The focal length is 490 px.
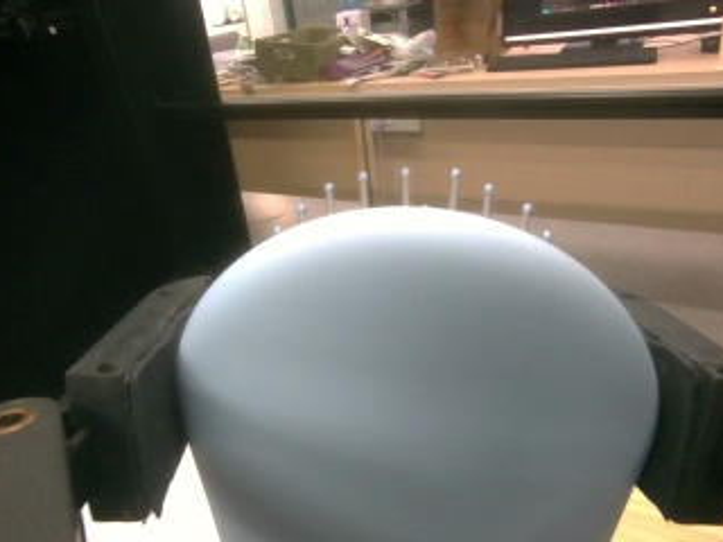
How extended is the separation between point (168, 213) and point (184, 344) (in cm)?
140.9

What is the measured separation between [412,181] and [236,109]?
0.690m

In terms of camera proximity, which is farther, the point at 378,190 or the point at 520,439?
the point at 378,190

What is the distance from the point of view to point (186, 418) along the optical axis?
8.0cm

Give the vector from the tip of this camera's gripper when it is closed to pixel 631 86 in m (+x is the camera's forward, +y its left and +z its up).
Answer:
(0.768, -0.473, 0.333)

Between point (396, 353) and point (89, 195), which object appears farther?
point (89, 195)

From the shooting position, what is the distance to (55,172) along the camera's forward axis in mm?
1167

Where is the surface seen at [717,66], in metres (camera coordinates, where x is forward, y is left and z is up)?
(1.160, -0.825, 0.475)

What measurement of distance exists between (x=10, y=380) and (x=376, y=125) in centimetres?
123.9

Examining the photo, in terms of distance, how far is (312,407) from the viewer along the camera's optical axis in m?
0.069

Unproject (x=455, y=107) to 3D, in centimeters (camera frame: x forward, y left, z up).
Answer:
(96.8, -18.3, 32.1)

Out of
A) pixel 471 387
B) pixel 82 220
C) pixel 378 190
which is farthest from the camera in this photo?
pixel 378 190

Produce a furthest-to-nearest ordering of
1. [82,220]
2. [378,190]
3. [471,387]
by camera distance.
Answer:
[378,190]
[82,220]
[471,387]

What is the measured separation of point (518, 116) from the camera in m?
0.924

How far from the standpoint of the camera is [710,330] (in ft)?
4.944

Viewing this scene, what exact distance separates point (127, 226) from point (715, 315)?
5.899ft

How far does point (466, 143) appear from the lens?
1.521 metres

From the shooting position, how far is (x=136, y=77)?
3.998 feet

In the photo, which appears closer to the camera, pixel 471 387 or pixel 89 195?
pixel 471 387

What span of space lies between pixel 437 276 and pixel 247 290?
2.8 cm

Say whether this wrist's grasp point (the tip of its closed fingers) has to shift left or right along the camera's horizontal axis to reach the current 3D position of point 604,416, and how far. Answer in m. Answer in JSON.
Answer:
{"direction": "right", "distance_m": 0.030}

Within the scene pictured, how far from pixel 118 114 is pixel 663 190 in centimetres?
146.5

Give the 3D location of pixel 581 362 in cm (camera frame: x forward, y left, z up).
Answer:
(7.0, -3.1, -1.3)

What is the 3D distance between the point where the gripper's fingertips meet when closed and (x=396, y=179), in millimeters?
1615

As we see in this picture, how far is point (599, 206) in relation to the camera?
57.29 inches

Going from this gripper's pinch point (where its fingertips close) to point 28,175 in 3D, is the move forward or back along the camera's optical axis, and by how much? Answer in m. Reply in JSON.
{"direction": "forward", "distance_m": 1.000}

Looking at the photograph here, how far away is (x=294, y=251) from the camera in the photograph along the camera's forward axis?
0.237 feet
